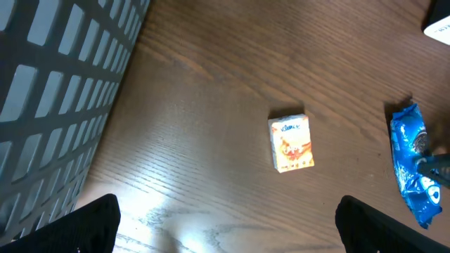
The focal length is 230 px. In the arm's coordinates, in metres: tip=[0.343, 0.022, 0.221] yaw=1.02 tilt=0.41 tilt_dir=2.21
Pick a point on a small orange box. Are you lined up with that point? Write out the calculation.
Small orange box: at (291, 143)
Spot straight below the gripper: (199, 138)
Error right in the image ≈ 0.124 m
Error up in the image ≈ -0.004 m
Image right, in the arm's axes = (cos(yaw), sin(yaw)) = (cos(1.02), sin(1.02)) = (0.523, 0.852)
Image up, in the arm's axes = (-sin(yaw), cos(yaw)) = (-0.852, 0.523)
Move = error right · image right + error up · image up = 0.124 · (0.523, 0.852) + (-0.004) · (-0.852, 0.523) = (0.068, 0.104) m
Goal = tip + move = (0.343, 0.022) + (0.068, 0.104) = (0.411, 0.126) m
Distance to move = √(0.068² + 0.104²) = 0.124 m
Lined up (within 0.02 m)? 0.124 ≥ 0.02, so no
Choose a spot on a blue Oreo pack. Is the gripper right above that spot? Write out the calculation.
Blue Oreo pack: at (412, 169)
Spot straight below the gripper: (199, 138)
Error right in the image ≈ 0.329 m
Error up in the image ≈ -0.049 m
Image right, in the arm's axes = (cos(yaw), sin(yaw)) = (cos(1.02), sin(1.02)) = (0.523, 0.852)
Image up, in the arm's axes = (-sin(yaw), cos(yaw)) = (-0.852, 0.523)
Move = error right · image right + error up · image up = 0.329 · (0.523, 0.852) + (-0.049) · (-0.852, 0.523) = (0.214, 0.255) m
Goal = tip + move = (0.343, 0.022) + (0.214, 0.255) = (0.557, 0.277) m
Distance to move = √(0.214² + 0.255²) = 0.333 m
Lined up (within 0.02 m)? 0.333 ≥ 0.02, so no
